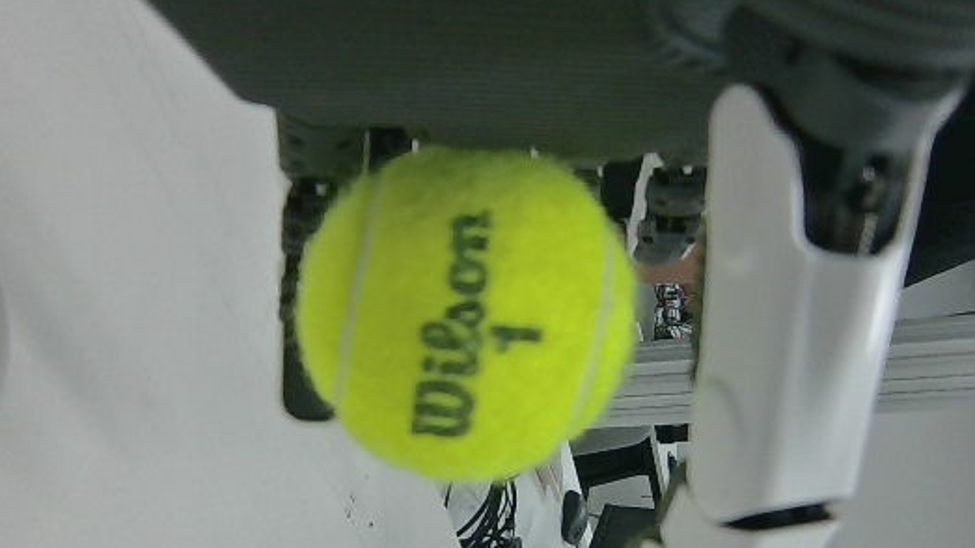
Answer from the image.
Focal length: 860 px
> For the ball at (466, 314), is its width over 20 millimeters?
Yep
> Can you tell how far the ball at (466, 314) is from the camera? A rough figure will do.
107 millimeters
